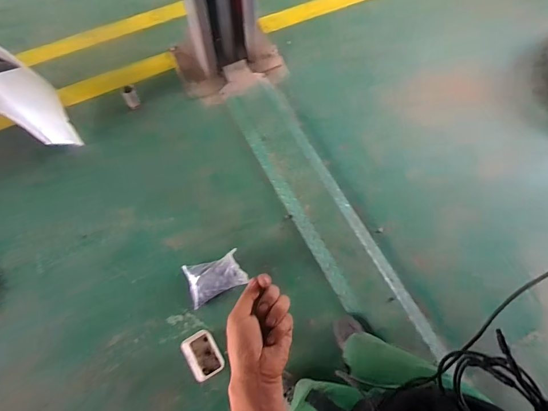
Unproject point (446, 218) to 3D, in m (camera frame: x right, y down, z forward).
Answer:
(0.748, 0.058, 1.518)

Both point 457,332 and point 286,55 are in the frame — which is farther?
point 286,55

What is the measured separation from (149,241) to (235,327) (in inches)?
45.22

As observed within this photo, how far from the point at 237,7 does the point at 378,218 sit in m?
1.101

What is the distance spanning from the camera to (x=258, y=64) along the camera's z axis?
5.853ft

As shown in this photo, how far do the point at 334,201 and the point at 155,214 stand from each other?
796 mm

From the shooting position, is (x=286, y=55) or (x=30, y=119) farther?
(x=286, y=55)

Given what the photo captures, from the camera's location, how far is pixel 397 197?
1.579 m

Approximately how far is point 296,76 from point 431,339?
1388 mm

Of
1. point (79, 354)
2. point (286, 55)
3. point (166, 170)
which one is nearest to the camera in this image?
point (79, 354)

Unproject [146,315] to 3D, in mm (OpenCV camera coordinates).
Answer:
(-509, 440, 1406)

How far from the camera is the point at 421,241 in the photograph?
1513 millimetres

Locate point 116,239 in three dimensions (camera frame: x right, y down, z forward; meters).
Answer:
(-0.667, 0.144, 1.486)

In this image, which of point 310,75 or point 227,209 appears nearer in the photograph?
point 227,209

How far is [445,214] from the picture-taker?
152.3cm

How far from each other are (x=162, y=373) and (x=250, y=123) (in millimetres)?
1114

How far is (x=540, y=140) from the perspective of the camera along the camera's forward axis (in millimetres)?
1617

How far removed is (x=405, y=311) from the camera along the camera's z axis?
1.395 meters

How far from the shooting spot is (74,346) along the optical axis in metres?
1.347

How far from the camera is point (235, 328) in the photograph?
42.7 centimetres

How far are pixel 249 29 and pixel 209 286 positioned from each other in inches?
45.92

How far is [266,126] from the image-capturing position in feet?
5.334

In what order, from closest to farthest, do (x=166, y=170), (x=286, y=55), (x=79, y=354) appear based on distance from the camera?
(x=79, y=354) < (x=166, y=170) < (x=286, y=55)
